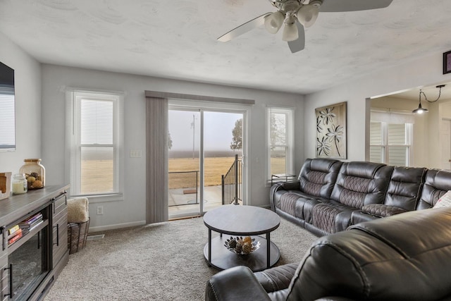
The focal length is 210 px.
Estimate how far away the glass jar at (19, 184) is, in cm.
197.4
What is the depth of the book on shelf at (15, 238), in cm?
152.7
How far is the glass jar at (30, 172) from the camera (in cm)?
225.2
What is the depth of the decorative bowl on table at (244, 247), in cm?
230.7
